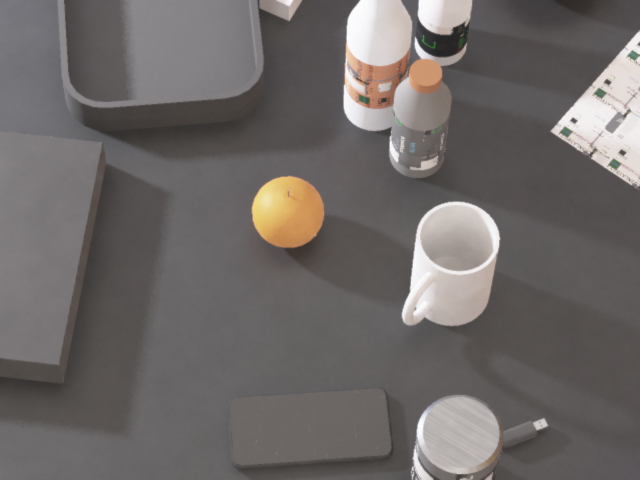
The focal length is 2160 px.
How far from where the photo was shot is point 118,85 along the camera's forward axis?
2132 millimetres

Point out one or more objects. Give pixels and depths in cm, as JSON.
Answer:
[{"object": "bottle", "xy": [420, 121], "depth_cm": 200.1}, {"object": "can", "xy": [458, 441], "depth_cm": 183.7}]

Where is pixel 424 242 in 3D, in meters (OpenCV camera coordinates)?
(0.097, 0.002, 1.994)

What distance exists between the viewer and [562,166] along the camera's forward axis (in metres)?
2.099

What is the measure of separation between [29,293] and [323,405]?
28.8 cm

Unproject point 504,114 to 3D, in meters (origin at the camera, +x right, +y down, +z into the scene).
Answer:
(0.182, -0.124, 2.127)

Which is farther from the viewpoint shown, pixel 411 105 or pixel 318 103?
pixel 318 103

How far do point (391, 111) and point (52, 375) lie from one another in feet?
1.376

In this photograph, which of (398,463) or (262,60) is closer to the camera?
(398,463)

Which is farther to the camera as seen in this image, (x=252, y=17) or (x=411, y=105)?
(x=252, y=17)

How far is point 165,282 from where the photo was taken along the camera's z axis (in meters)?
2.030

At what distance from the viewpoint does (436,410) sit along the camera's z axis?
185.1cm

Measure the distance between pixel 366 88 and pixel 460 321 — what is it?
0.789ft

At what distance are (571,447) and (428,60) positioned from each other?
37.7 cm

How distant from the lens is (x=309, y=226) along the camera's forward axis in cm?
201.0

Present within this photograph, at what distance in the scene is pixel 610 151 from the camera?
6.917 feet

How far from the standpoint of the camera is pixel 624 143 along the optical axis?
2.113 metres

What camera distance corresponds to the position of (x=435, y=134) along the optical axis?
2.026 m
